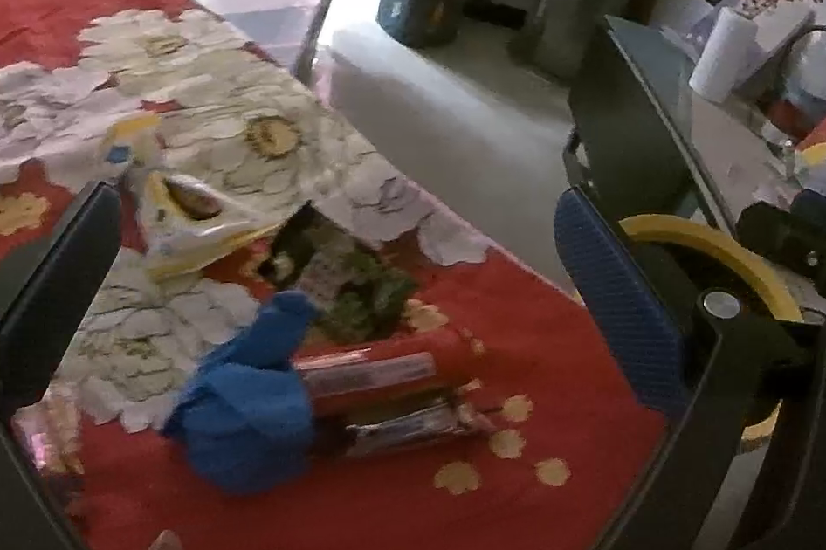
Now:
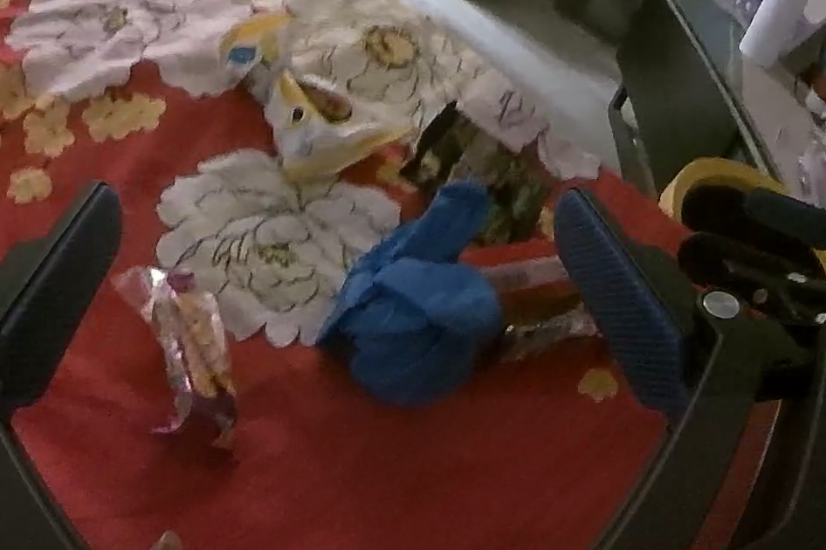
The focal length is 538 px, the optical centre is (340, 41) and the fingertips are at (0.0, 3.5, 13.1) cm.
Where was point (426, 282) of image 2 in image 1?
[246, 387]
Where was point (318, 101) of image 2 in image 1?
[184, 200]
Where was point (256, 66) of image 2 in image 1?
[130, 166]
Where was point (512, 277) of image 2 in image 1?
[355, 377]
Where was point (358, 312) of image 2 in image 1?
[187, 410]
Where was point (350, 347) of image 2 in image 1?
[183, 439]
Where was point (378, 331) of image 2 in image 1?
[204, 428]
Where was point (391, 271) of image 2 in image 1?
[217, 374]
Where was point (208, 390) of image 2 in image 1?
[59, 467]
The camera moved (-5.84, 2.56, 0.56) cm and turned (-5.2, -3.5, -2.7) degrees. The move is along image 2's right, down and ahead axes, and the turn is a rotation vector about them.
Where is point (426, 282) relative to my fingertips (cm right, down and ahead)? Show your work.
Same point in image 1: (246, 387)
Lens distortion: too large to triangulate
Depth by eye ~ 17.0 cm
Right of the camera ~ 3.0 cm
Down from the camera ~ 8.3 cm
Offset = (right, down, depth) - fingertips = (3.0, 8.3, 17.0) - (0.0, 3.5, 13.1) = (3.0, 4.8, 3.9) cm
Is that point where the fingertips would close? no
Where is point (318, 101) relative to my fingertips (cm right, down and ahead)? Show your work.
Same point in image 1: (184, 200)
Lens distortion: too large to triangulate
Depth by eye ~ 28.9 cm
Right of the camera = (x - centre x) * depth / focal length = (318 - 340) * 28.9 / 538 = -1.2 cm
Down from the camera = (y - centre y) * depth / focal length = (101 - 41) * 28.9 / 538 = 3.2 cm
Offset = (right, down, depth) - fingertips = (-1.2, 3.2, 28.9) - (0.0, 3.5, 13.1) = (-1.2, -0.3, 15.8) cm
Is that point where the fingertips would close? no
